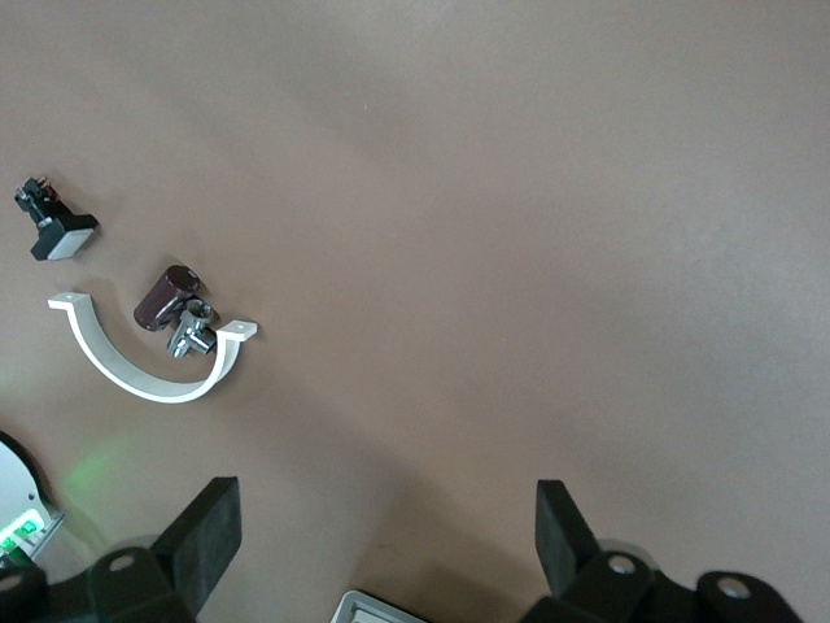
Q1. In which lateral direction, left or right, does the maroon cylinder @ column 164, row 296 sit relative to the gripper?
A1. left

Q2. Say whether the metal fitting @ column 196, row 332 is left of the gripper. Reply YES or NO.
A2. YES

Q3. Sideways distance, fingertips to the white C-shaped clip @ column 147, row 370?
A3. 26.0 cm left

